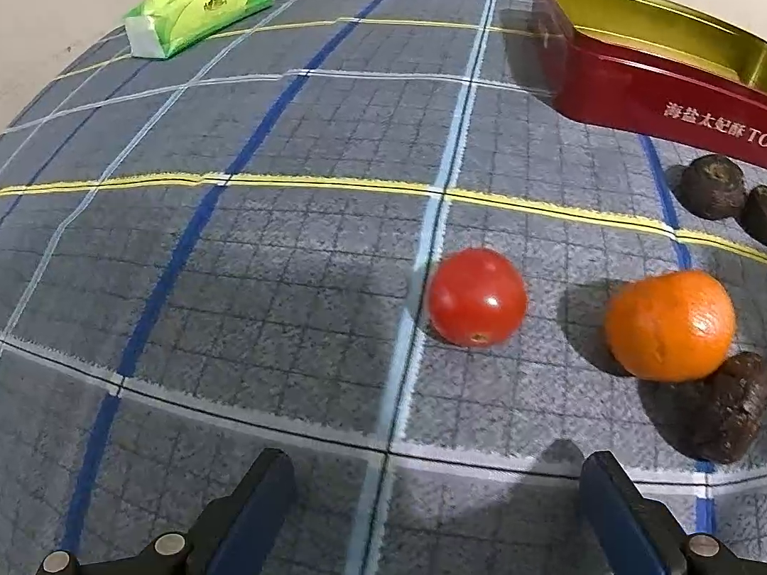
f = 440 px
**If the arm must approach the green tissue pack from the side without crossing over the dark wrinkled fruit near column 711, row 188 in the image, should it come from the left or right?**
left

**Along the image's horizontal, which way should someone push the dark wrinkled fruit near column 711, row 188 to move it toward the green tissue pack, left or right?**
left

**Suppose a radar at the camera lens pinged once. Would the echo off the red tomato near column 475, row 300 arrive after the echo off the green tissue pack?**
no

